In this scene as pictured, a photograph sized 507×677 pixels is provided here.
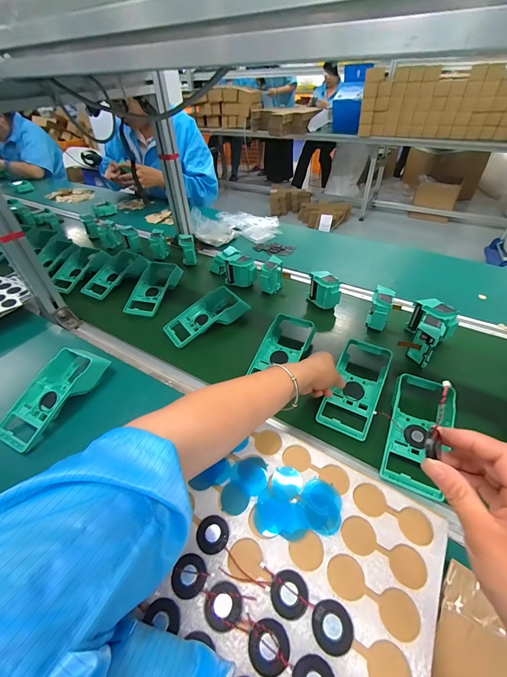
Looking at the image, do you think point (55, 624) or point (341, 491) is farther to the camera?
point (341, 491)

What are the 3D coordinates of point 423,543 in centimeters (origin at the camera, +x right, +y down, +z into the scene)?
(17.2, 20.8, 29.9)

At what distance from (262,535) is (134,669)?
0.15 meters

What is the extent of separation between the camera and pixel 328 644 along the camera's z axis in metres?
0.25

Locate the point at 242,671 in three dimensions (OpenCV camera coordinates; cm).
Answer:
(-0.9, 27.2, 24.1)

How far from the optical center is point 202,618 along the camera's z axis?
0.27 metres

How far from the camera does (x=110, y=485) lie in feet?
0.70

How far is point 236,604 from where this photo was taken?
271mm

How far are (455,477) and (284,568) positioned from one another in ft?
0.60

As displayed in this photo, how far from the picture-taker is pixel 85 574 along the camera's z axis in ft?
0.59

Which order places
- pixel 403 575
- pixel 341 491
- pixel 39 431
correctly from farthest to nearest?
pixel 39 431 → pixel 341 491 → pixel 403 575

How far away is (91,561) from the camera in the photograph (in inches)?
7.33

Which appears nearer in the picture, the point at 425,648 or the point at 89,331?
the point at 425,648

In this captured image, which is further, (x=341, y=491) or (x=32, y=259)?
(x=32, y=259)

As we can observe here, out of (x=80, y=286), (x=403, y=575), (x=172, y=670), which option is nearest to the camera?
(x=172, y=670)

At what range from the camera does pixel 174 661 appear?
207mm

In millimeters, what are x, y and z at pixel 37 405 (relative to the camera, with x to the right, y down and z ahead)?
(-385, 120, 525)

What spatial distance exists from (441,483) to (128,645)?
10.04 inches

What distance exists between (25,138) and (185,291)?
2266 millimetres

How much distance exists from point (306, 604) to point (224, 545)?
0.09 metres

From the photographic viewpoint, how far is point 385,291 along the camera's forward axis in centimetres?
63.7

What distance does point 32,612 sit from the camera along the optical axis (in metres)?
0.15

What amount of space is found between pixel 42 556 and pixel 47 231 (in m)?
1.33
